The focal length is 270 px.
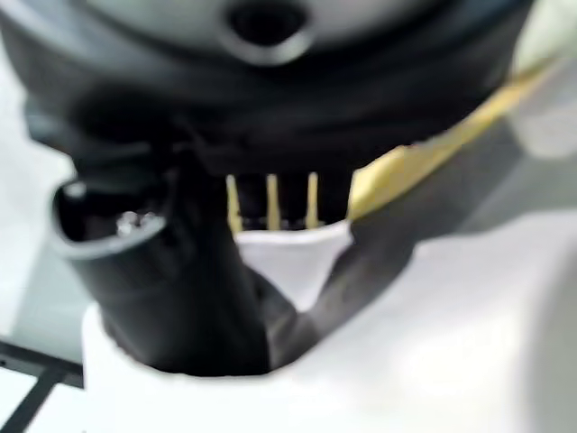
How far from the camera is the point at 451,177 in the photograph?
0.513 feet

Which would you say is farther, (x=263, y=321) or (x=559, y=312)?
(x=559, y=312)

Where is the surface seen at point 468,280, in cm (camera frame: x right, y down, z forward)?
(9.2, 2.8, 13.9)

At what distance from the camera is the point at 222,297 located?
66mm

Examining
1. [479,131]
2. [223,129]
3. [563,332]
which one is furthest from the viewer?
[479,131]

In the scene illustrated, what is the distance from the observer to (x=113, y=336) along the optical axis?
0.067 meters

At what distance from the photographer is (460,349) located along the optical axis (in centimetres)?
11.5

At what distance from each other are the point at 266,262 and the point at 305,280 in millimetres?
22

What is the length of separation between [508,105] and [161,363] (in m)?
0.197

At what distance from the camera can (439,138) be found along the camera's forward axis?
0.154 meters

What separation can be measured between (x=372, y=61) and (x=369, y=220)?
0.426 ft

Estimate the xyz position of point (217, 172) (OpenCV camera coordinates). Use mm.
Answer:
(-16, -12, 63)

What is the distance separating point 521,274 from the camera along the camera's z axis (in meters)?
0.132

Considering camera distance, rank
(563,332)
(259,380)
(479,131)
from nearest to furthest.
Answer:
1. (259,380)
2. (563,332)
3. (479,131)

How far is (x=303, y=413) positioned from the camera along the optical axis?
0.240ft

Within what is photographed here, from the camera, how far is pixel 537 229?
0.442ft

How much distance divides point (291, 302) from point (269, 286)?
16 millimetres

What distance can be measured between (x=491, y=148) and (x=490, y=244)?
5.3cm

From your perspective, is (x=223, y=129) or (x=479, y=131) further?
(x=479, y=131)

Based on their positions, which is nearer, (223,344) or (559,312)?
(223,344)

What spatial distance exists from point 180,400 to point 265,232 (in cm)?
7.2

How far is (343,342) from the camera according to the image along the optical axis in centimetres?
11.5

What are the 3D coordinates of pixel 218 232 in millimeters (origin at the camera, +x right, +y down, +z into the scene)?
(-16, 2, 62)
